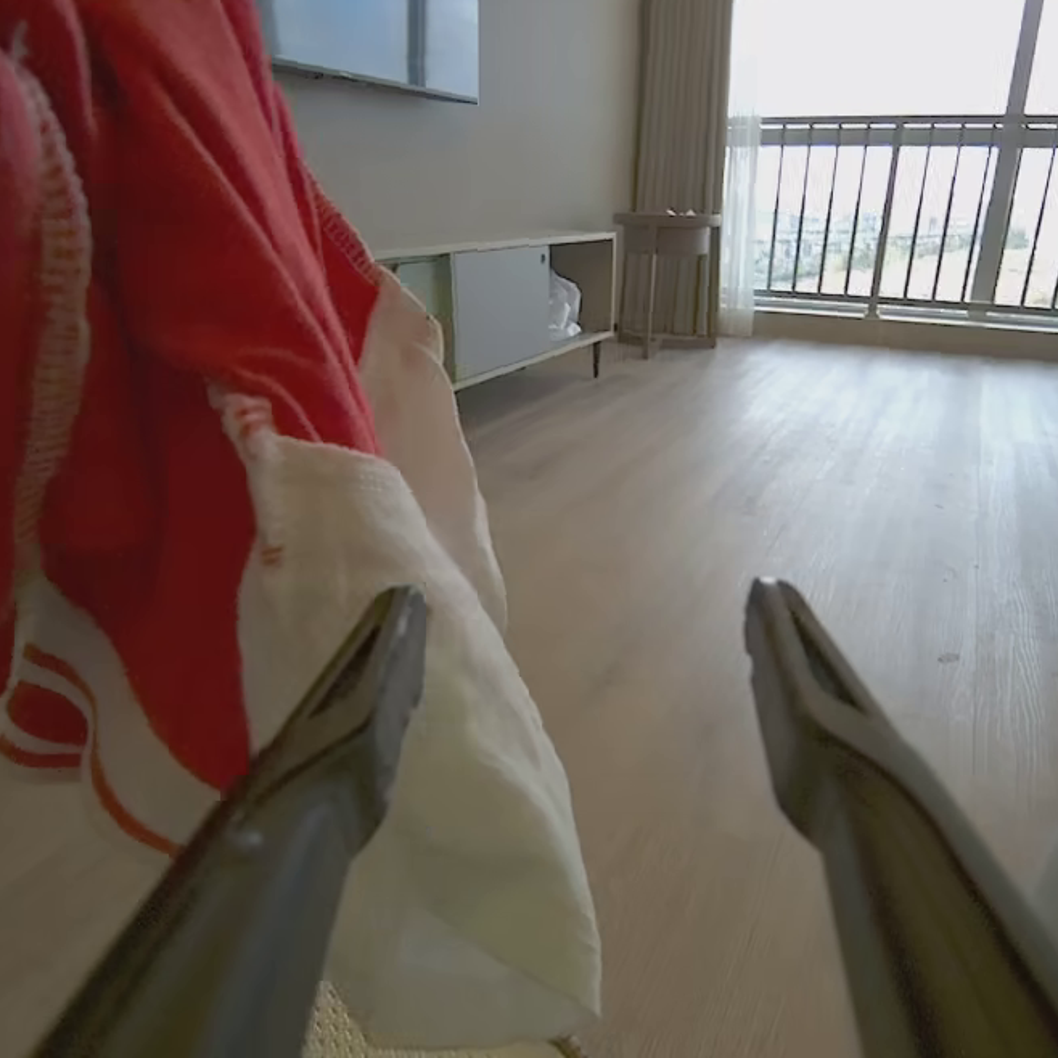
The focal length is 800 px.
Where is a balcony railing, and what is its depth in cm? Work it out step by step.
Pixel: (906, 227)
Endpoints: (1003, 314), (1006, 123)
Size in pixels = √((1006 − 1003)² + (314 − 123)²) = 191 px
True size ≈ 75.2 cm
Distance from the camera = focal length × true size ÷ size in pixels = 800 × 75.2 ÷ 191 = 315.0 cm
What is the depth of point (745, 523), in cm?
157.9
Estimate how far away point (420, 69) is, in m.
2.163
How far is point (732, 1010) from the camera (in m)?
0.640
